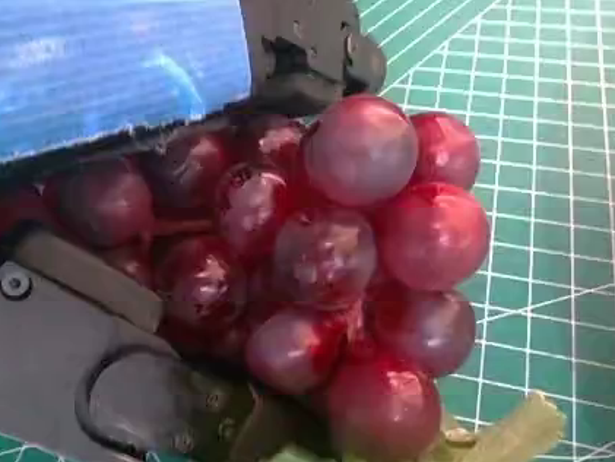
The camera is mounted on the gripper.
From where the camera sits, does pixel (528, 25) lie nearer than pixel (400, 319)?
no
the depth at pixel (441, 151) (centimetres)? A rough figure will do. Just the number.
10
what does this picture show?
it's a close-up of a bunch of red grapes at a gripper, over a green mat with white grid lines.
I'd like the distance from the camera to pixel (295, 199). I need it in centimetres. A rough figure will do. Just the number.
10
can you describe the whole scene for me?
a bunch of shiny red grapes sits between the parts of a gripper, one with a blue surface at the upper left and a grey one at the lower left. underneath is a green mat with a grid of white lines. there's also something pale and yellowish green poking out near the bottom right.
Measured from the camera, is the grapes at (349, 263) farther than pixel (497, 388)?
no
